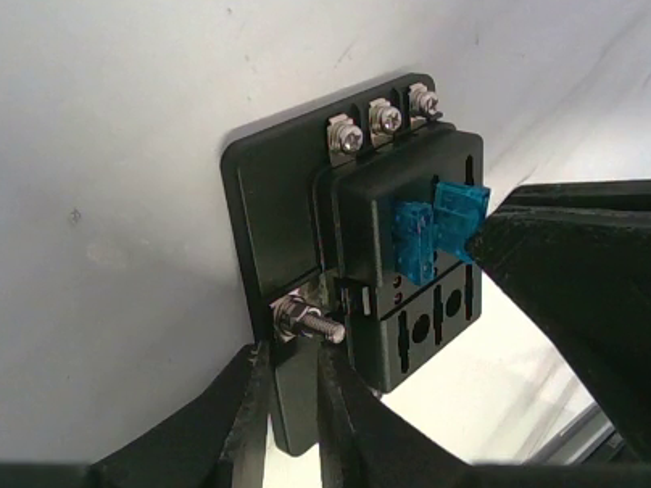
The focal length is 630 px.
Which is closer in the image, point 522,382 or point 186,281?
point 186,281

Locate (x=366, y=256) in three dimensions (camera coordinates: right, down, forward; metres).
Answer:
(0.009, 0.003, 0.146)

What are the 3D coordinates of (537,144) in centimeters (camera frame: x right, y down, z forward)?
(7.7, -3.6, 23.6)

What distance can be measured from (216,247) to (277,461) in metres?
0.066

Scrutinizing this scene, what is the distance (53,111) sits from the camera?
10.3cm

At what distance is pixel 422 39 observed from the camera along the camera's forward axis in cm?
17.2

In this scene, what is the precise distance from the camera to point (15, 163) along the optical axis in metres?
0.100

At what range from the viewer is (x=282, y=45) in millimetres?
137

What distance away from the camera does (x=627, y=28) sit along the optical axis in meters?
0.273

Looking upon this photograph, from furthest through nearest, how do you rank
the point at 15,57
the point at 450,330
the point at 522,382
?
the point at 522,382 → the point at 450,330 → the point at 15,57

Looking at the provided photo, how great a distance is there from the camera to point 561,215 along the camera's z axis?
13.4cm

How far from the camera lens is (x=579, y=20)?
23.8 centimetres

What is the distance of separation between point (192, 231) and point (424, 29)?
8.7 cm

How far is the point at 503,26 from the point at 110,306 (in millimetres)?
149

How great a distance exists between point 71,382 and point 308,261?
6.0 centimetres

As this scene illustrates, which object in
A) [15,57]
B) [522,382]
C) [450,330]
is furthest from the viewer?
[522,382]

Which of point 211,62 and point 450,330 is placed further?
point 450,330

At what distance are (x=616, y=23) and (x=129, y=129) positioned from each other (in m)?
0.223

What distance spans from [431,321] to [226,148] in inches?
2.88

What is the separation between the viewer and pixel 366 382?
164 mm

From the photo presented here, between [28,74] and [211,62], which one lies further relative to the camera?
[211,62]

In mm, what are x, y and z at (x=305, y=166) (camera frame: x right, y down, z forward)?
(-5, -17, 142)

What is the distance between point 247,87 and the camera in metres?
0.132
